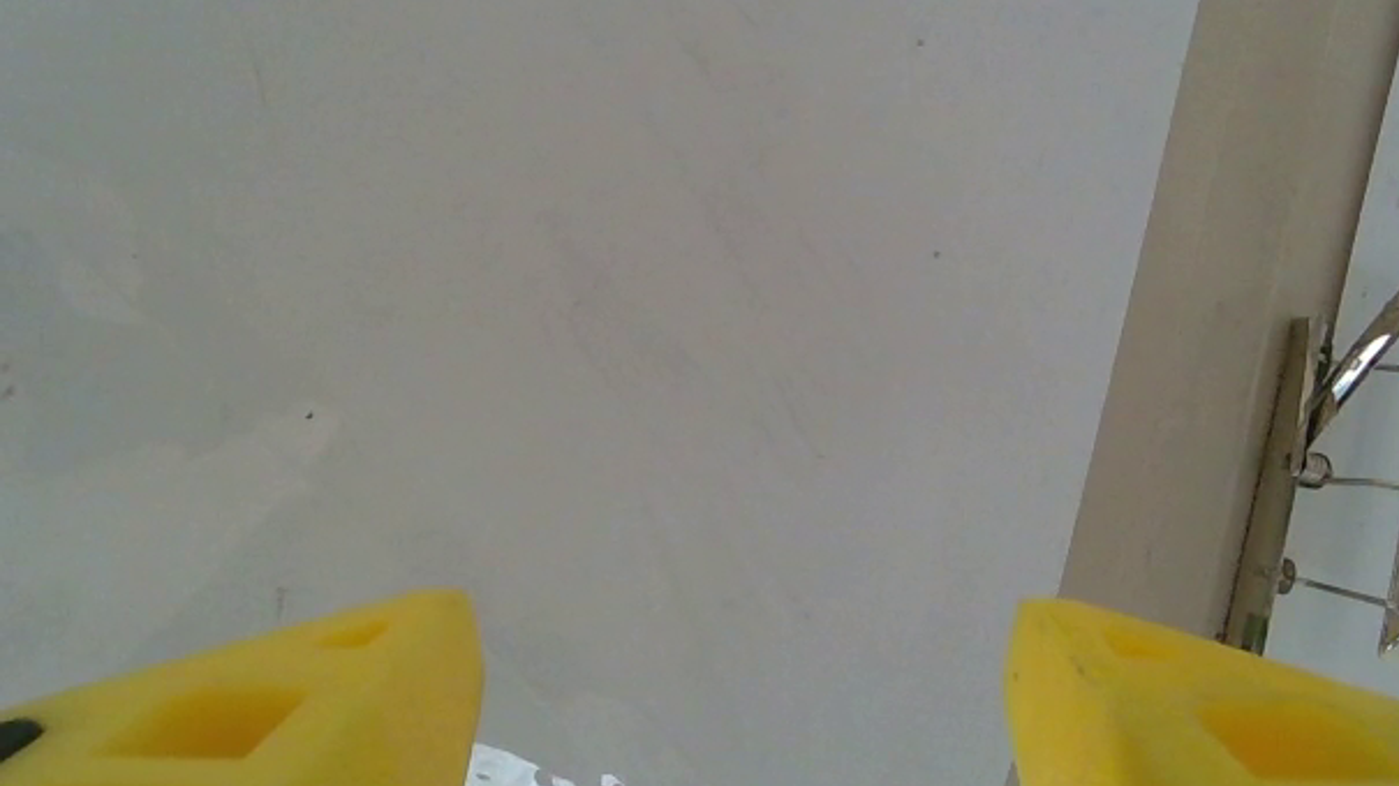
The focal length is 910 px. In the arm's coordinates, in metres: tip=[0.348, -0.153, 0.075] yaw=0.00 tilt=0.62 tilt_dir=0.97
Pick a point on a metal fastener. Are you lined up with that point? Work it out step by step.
Metal fastener: pixel (1316, 470)
Going straight down, the gripper lands at: (608, 527)
Offset right in the image ≈ 0.165 m
Offset up in the image ≈ 0.003 m
Image right, in the arm's axes = (cos(yaw), sin(yaw)) = (cos(0.00), sin(0.00)) = (1.000, 0.000)
Image up, in the arm's axes = (-sin(yaw), cos(yaw)) = (0.000, 1.000)
Move = offset right · image right + offset up · image up = 0.165 · (1.000, 0.000) + 0.003 · (0.000, 1.000) = (0.165, 0.003) m
New position = tip + move = (0.348, -0.153) + (0.165, 0.003) = (0.513, -0.150) m
Length of the move = √(0.165² + 0.003²) = 0.165 m
Lined up (within 0.02 m)? 0.165 ≥ 0.02, so no
